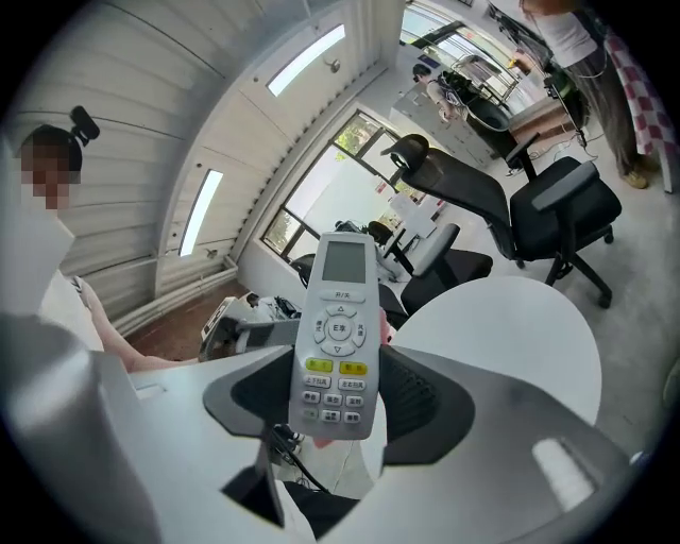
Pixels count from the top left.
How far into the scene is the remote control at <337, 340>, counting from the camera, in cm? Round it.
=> 10 cm
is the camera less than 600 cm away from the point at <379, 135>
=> yes
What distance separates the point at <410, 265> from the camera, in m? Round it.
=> 1.06 m
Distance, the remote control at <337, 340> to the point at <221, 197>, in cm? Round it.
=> 283 cm
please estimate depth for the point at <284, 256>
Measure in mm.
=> 3442 mm
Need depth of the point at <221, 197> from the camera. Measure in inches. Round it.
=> 79 in
